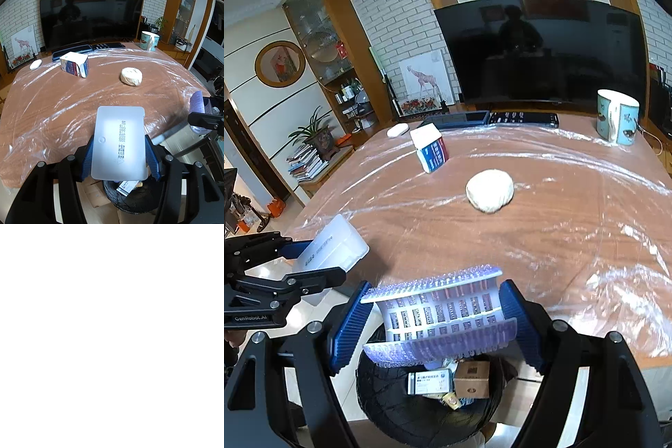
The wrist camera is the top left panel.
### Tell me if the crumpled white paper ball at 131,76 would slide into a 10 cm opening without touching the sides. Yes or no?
Yes.

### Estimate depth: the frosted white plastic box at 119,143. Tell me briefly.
Roughly 9.8 cm from the viewpoint.

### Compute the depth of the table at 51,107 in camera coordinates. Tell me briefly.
Close to 19.4 cm.

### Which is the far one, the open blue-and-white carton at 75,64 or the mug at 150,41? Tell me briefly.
It would be the mug.

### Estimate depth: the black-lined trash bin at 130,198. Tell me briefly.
That's 29.7 cm.

